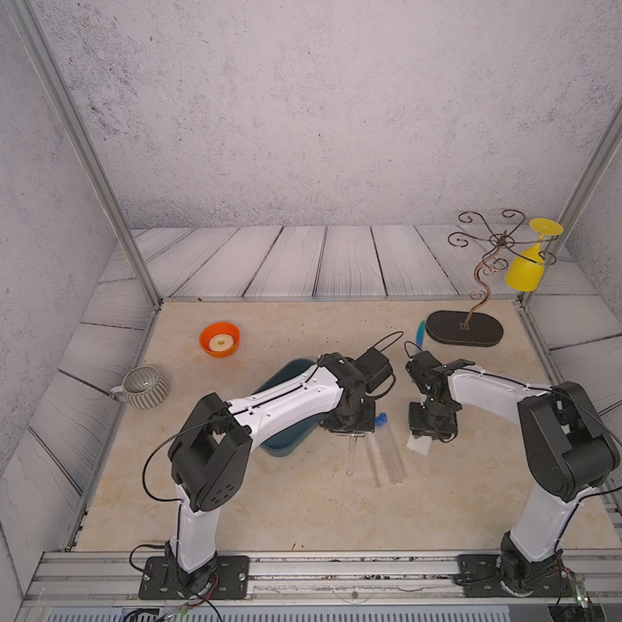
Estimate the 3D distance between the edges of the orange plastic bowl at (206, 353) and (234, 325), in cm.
10.8
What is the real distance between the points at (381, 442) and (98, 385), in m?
0.701
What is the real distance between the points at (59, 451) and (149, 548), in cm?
28.6
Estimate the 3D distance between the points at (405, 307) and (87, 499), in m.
0.977
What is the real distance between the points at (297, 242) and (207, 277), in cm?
31.1
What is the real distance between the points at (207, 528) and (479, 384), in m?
0.476
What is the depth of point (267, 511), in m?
0.830
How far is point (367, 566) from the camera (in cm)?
76.3
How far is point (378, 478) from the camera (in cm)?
86.8
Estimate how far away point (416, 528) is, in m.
0.808
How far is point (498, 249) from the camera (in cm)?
92.9
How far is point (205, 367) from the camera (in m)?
1.075
